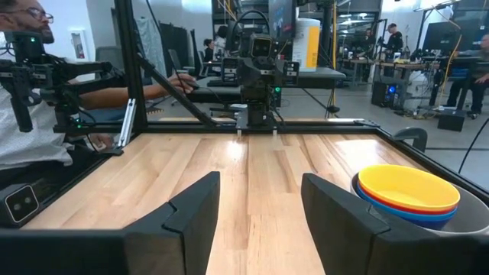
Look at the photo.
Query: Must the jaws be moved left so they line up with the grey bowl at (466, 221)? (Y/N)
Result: N
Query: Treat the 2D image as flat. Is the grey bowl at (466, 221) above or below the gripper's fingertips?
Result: below
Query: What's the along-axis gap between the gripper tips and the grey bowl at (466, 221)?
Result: 17.4 centimeters
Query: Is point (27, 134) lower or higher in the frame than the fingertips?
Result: higher
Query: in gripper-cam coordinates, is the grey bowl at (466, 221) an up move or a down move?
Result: down
